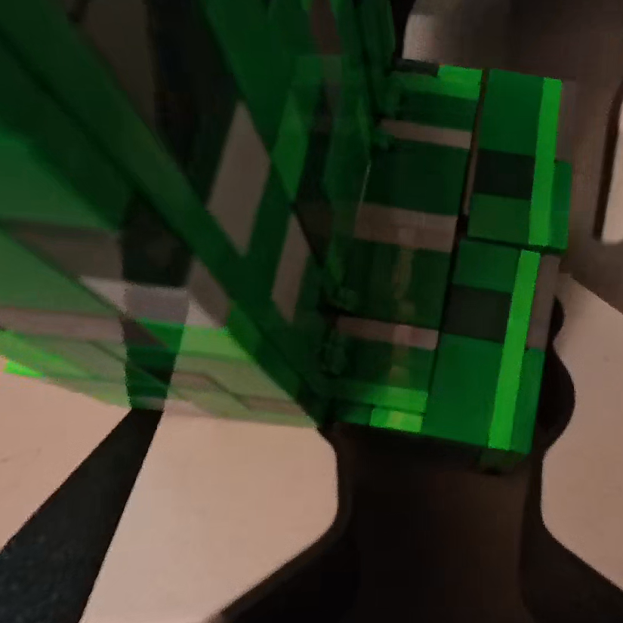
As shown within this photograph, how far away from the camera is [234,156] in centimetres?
5.6

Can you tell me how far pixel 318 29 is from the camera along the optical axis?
0.229ft

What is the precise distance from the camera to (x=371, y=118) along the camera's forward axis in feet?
0.316

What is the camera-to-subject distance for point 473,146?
99 mm
